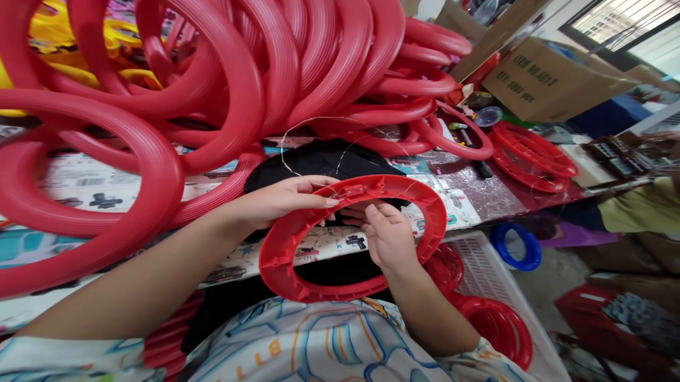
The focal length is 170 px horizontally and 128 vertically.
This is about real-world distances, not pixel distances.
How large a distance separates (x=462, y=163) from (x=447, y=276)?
2.164 ft

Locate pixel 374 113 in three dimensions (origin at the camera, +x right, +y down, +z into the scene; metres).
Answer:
(0.054, -0.183, 0.305)

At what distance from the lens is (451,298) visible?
0.748m

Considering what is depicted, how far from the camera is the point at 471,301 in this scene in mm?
743

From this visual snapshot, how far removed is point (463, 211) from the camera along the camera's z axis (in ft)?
1.210

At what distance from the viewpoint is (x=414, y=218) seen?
1.080ft

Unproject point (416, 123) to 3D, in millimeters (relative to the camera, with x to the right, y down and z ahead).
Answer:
(162, -199, 383)

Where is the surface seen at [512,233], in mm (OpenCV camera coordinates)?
(1055, 351, 1076)

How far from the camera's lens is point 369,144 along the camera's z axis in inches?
13.67

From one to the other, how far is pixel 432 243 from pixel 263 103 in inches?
15.42

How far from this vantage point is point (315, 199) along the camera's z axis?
0.589ft

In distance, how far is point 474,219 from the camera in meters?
0.367

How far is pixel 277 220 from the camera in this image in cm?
19.0

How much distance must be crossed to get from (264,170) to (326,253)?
0.670 ft

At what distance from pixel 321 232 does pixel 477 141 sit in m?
0.518

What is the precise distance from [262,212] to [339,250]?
15.6 centimetres

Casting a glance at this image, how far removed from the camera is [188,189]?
0.262m
